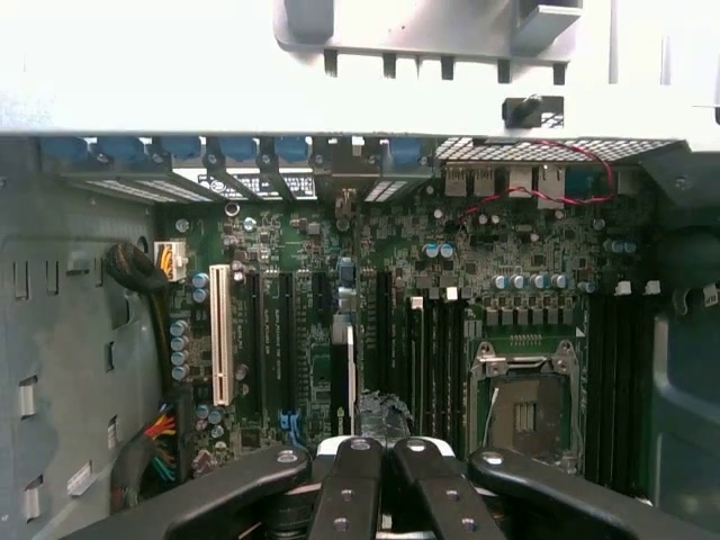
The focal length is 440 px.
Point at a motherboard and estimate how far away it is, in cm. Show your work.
Position in the image: (439, 304)
Edge pixels: (170, 316), (589, 325)
Apparent size = sqrt((589 - 170)^2 + (325 - 316)^2) = 419 px
True size: about 27.5 cm
Distance from the camera = focal length * true size / apparent size = 440 * 27.5 / 419 = 28.9 cm
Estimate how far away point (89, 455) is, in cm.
19.9
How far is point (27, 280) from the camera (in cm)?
16.1
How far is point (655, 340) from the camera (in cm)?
30.1
